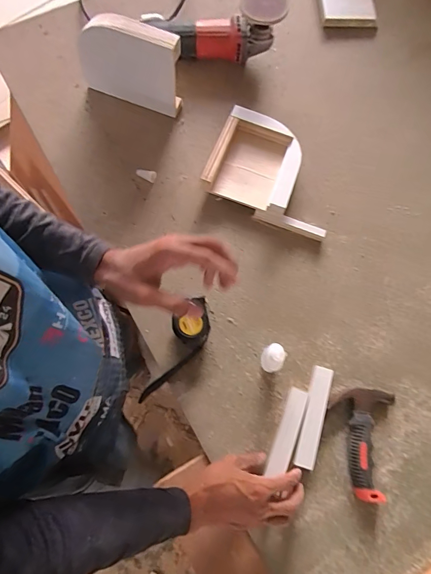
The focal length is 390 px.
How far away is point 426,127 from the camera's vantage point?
728 mm

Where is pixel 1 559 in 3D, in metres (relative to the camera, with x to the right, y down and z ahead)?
(-0.196, 0.250, 0.357)

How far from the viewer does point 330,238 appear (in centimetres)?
68.3

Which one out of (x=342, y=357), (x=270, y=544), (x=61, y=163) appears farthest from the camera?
(x=61, y=163)

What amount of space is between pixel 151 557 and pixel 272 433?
90.0cm

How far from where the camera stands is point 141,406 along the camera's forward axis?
132.7 centimetres

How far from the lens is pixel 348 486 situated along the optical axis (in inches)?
22.56

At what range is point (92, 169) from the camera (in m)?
0.696

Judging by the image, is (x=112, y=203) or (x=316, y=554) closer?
(x=316, y=554)

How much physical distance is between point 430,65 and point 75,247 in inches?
29.17

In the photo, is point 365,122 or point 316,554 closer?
point 316,554

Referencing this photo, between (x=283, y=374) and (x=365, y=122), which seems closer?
(x=283, y=374)

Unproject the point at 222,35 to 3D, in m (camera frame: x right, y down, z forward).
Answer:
(0.013, -0.462, 0.713)

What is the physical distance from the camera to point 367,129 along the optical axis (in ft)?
2.437

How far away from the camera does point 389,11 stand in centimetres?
96.9

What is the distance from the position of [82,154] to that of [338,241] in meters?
0.484

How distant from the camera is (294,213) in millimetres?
692

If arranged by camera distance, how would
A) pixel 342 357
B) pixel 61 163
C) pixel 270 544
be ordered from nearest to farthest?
pixel 270 544
pixel 342 357
pixel 61 163

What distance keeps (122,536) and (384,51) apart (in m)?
0.925

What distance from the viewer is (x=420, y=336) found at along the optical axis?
638 mm

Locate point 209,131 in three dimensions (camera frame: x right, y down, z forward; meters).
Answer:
(-0.011, -0.290, 0.725)

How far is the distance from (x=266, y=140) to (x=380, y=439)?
53.8 cm

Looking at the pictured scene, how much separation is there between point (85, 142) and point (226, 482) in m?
0.609
